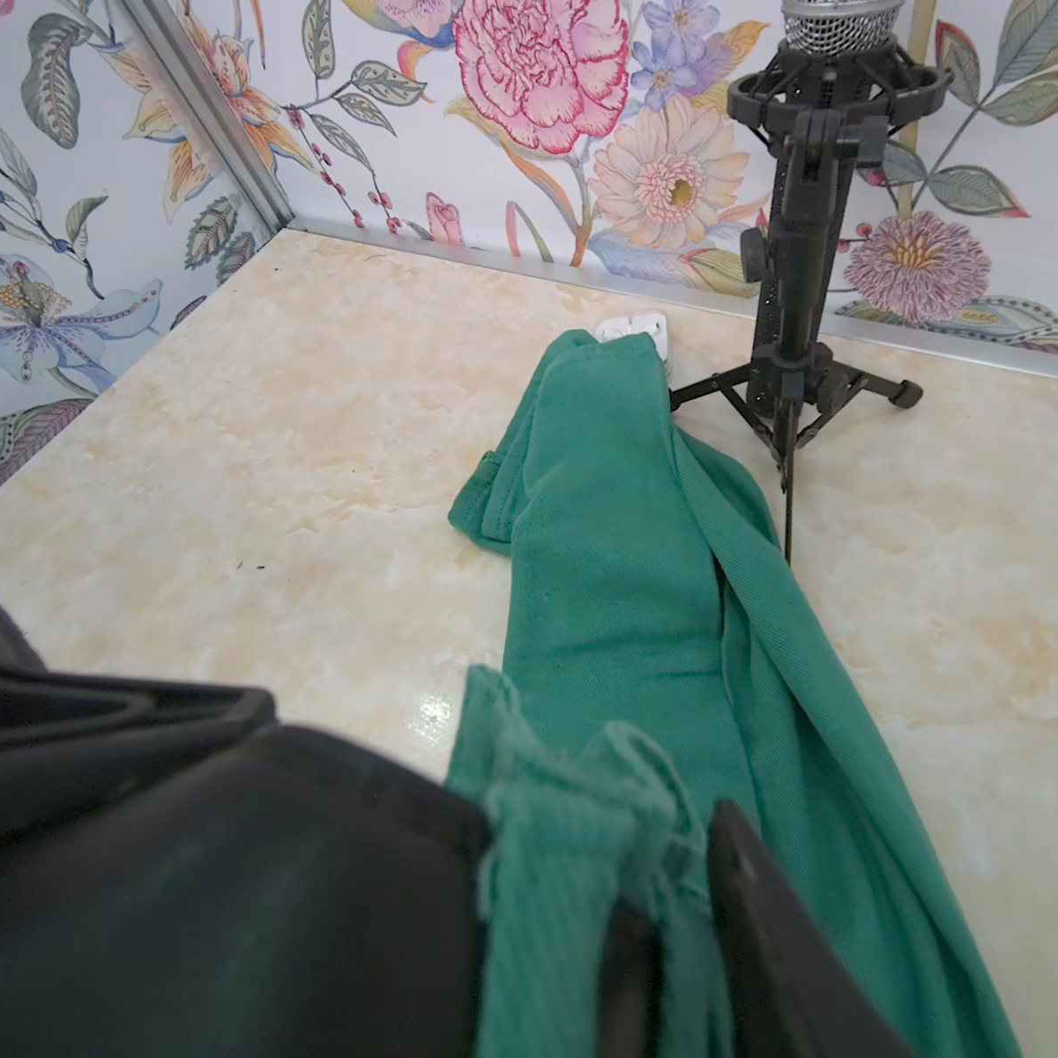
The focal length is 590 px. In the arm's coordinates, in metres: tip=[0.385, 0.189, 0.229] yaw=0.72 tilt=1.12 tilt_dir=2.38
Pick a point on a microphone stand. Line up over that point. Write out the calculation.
Microphone stand: pixel (830, 119)
Spot straight below the gripper: (594, 845)
Gap right in the image ≈ 0.087 m
Gap up in the image ≈ 0.227 m
Image right, in the arm's axes = (cos(yaw), sin(yaw)) = (cos(0.72), sin(0.72)) = (0.752, 0.659)
Image up, in the arm's axes = (-sin(yaw), cos(yaw)) = (-0.659, 0.752)
Move = gap right × image right + gap up × image up = 0.087 × (0.752, 0.659) + 0.227 × (-0.659, 0.752) = (-0.084, 0.228) m
New position = tip + move = (0.385, 0.189) + (-0.084, 0.228) = (0.301, 0.417) m
Distance to move = √((-0.084)² + 0.228²) = 0.243 m
Lined up before the move (within 0.02 m)? 0.243 ≥ 0.02, so no
